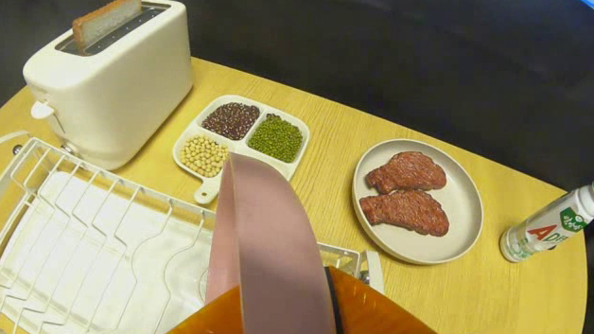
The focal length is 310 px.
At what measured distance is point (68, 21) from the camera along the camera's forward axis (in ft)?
1.839

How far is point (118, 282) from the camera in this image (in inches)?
10.37

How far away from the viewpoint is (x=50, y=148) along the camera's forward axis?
0.278m

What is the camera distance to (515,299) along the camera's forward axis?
316 millimetres

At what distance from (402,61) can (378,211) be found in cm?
29.5

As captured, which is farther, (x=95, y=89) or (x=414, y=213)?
(x=414, y=213)

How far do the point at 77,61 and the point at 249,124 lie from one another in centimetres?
25.3

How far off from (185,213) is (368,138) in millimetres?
293

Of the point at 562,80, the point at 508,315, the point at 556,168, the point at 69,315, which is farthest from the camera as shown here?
the point at 556,168

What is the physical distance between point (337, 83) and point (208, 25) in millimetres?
273

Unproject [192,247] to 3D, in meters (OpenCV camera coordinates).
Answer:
(-0.110, 0.099, 0.306)

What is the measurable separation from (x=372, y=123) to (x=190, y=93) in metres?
0.302

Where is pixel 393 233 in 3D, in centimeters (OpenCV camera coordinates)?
(11.9, 9.5, 36.3)

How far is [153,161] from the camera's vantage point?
377 mm

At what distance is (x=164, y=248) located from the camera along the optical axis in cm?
29.9

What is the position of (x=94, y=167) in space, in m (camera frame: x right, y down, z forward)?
(-0.223, 0.004, 0.289)

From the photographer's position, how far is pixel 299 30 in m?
0.476

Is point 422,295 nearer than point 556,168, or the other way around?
point 422,295

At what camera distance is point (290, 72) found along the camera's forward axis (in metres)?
0.550

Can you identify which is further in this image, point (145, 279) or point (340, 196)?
point (340, 196)

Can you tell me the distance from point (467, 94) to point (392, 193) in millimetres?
268

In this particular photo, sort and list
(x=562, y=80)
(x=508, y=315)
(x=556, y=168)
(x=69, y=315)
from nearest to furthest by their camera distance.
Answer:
(x=69, y=315) < (x=508, y=315) < (x=562, y=80) < (x=556, y=168)

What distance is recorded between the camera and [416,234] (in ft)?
1.205
